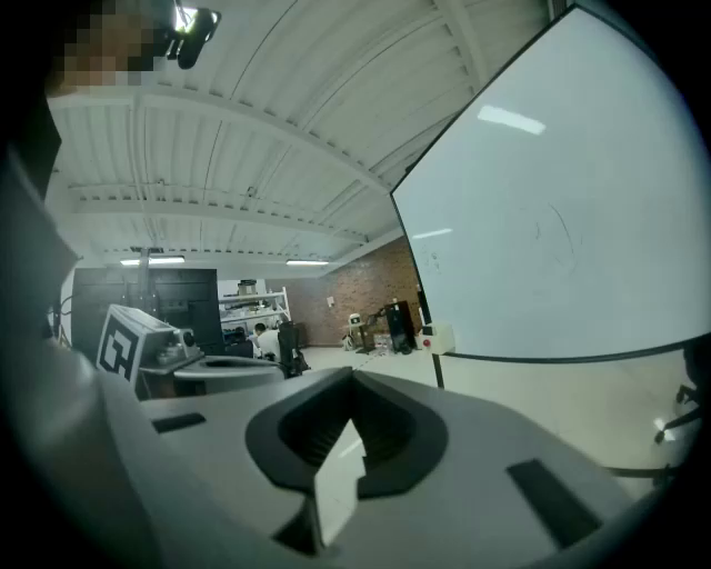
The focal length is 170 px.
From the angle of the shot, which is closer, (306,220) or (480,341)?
(480,341)

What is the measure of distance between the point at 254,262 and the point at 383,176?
337.7cm

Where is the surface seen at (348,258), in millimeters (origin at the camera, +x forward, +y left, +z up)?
(4566, 212, 680)

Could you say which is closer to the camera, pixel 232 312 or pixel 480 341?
pixel 480 341

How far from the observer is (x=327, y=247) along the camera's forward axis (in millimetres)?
4361

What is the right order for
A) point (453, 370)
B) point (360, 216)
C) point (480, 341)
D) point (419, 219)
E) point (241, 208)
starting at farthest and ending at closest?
point (360, 216)
point (241, 208)
point (453, 370)
point (419, 219)
point (480, 341)

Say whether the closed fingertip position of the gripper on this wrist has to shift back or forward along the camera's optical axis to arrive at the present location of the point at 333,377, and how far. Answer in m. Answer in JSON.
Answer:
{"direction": "back", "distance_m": 0.018}

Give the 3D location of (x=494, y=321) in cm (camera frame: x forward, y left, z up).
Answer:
(47.7, -48.2, -13.4)

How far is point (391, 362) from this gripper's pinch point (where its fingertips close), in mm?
3245

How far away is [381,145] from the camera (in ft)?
5.652

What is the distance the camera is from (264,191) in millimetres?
1985

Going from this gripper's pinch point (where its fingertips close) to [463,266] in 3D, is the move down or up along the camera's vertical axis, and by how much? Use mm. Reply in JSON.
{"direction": "up", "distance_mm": 117}

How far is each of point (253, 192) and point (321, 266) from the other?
10.325 ft

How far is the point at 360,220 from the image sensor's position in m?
3.501

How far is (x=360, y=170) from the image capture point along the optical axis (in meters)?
1.968

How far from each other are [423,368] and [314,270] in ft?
12.692

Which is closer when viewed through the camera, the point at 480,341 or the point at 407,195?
the point at 480,341

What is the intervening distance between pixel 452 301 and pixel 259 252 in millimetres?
4185

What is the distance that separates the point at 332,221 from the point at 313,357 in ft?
11.073

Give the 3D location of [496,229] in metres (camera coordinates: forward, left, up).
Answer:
(0.433, -0.449, 0.172)

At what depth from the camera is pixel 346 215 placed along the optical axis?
3.152 m

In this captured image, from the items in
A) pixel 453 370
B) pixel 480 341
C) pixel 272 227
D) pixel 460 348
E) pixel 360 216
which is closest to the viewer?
pixel 480 341

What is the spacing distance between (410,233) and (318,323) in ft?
15.484

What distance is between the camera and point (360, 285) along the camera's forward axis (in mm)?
4313

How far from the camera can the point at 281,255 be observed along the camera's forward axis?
412.6 cm

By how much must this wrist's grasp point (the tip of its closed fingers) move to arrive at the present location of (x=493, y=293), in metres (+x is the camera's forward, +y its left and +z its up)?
(0.367, -0.473, 0.016)

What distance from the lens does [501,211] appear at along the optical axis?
0.401m
